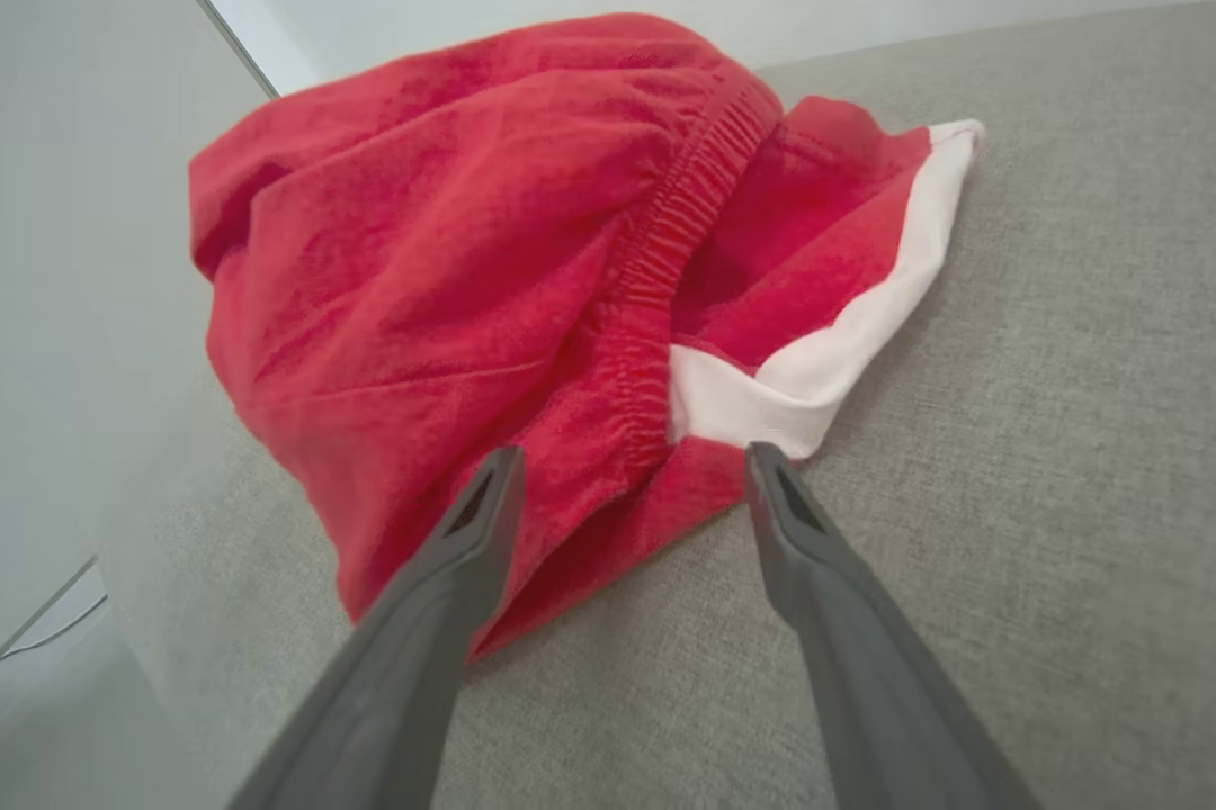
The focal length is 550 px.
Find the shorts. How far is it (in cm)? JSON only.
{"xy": [473, 280], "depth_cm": 12.0}
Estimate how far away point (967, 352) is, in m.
0.13
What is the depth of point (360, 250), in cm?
12.5
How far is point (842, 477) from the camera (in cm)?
12.6
